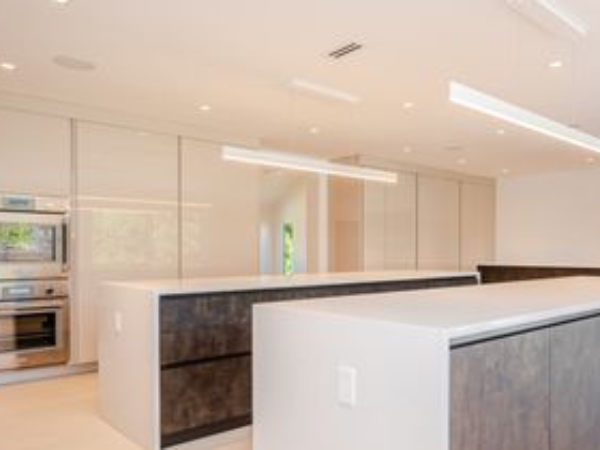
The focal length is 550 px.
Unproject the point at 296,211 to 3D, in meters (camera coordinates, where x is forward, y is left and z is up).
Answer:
(8.69, -0.01, 0.20)

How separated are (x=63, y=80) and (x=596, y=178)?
7.44 meters

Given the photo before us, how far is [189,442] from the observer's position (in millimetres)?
3496

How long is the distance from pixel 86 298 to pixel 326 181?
3666 mm

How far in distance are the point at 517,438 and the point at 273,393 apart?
3.20 ft

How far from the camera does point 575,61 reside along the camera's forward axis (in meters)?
3.65

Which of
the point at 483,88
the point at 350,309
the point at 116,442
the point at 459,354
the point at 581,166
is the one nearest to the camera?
the point at 459,354

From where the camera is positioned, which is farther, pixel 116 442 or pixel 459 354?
pixel 116 442

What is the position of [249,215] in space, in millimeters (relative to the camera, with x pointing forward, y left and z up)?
(6452, 528, 94)

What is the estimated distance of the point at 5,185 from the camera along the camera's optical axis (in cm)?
511

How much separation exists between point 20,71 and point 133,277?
6.94 ft

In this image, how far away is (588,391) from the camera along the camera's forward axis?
7.44 ft

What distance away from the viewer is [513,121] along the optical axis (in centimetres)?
299

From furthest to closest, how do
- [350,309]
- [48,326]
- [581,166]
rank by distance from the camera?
[581,166]
[48,326]
[350,309]

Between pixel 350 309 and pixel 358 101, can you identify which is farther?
pixel 358 101

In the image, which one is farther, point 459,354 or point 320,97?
point 320,97

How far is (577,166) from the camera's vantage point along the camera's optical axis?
8.13 m

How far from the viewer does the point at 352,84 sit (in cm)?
447

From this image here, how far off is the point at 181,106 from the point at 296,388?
3.80 meters

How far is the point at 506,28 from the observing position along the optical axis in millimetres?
3182

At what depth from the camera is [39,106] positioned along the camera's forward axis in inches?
207

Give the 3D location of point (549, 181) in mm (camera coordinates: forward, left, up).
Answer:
(8837, -4251, 738)

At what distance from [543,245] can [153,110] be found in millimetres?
6618
